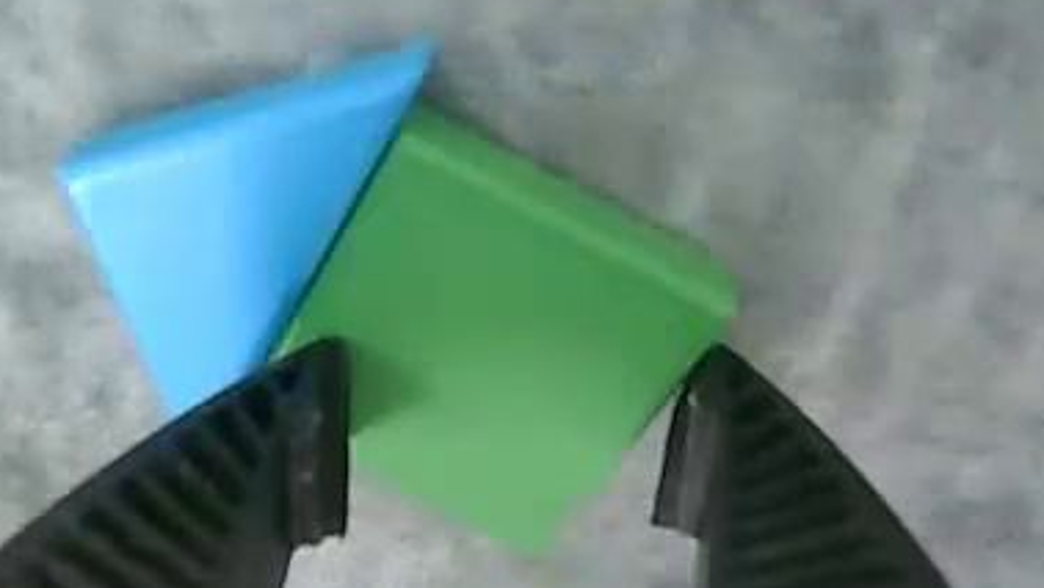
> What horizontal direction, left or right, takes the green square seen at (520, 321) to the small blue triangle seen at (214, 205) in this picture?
Left
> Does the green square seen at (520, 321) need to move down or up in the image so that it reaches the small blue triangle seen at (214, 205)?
Up
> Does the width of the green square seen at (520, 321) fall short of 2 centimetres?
Nope
